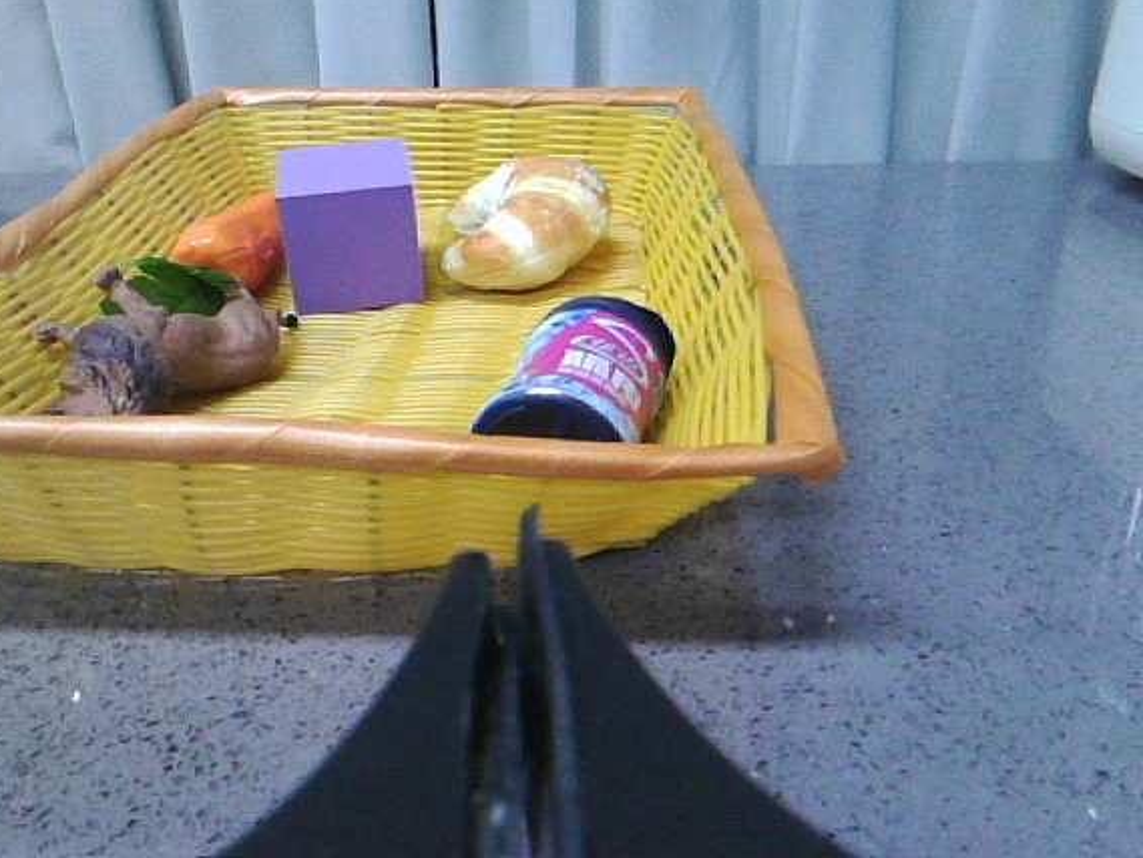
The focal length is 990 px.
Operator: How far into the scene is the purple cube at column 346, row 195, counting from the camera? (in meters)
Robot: That's 0.429 meters.
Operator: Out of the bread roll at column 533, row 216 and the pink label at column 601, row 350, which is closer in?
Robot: Should be the pink label.
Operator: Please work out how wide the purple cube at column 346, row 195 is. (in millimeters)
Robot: I'd put it at 59 millimeters.
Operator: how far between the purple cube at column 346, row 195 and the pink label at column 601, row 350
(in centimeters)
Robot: Around 17.7 centimeters, point to point.
